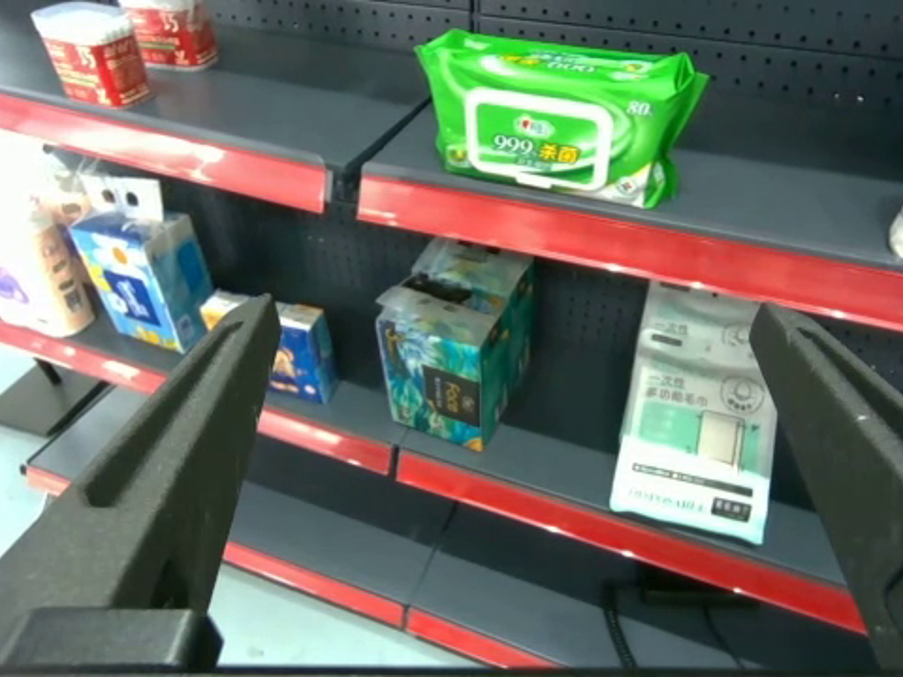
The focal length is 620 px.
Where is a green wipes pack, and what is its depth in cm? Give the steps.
Position in the image: (559, 113)
Opposite edges: (433, 107), (680, 132)
Span in the image = √((680 − 433)² + (132 − 107)²) = 248 px
Real span ≈ 18.9 cm
Depth = focal length × real span / span in the image = 620 × 18.9 / 248 = 47.2 cm
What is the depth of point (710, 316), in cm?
79.3
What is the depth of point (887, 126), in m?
0.609
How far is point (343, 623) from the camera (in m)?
1.066
